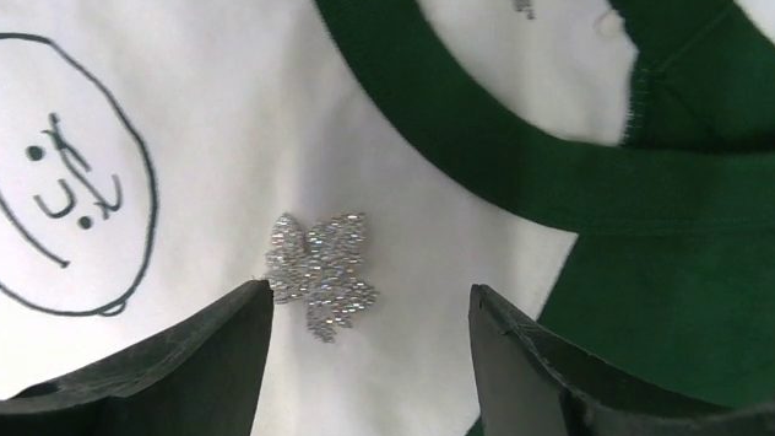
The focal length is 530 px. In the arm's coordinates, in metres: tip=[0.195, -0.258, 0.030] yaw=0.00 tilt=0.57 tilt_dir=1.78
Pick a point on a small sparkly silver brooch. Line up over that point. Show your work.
Small sparkly silver brooch: at (315, 262)
Going straight down, the gripper lands at: (378, 269)
Gap right in the image ≈ -0.020 m
Gap up in the image ≈ 0.002 m
Image right, in the arm's axes = (cos(yaw), sin(yaw)) = (cos(0.00), sin(0.00)) = (1.000, 0.000)
Image up, in the arm's axes = (-sin(yaw), cos(yaw)) = (0.000, 1.000)
Move = gap right × image right + gap up × image up = -0.020 × (1.000, 0.000) + 0.002 × (0.000, 1.000) = (-0.020, 0.002) m
Target = tip + move = (0.195, -0.258) + (-0.020, 0.002) = (0.175, -0.256) m
Distance to move = √((-0.020)² + 0.002²) = 0.02010 m
Lined up to begin with (within 0.02 m)? 0.02010 ≥ 0.02, so no
